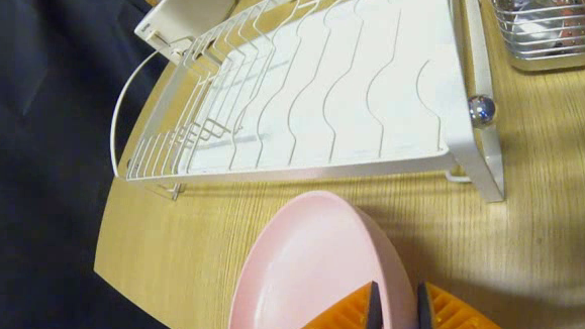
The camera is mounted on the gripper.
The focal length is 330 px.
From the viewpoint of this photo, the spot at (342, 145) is 274 mm away.
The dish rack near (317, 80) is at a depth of 335 mm.
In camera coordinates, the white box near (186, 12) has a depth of 581 mm.
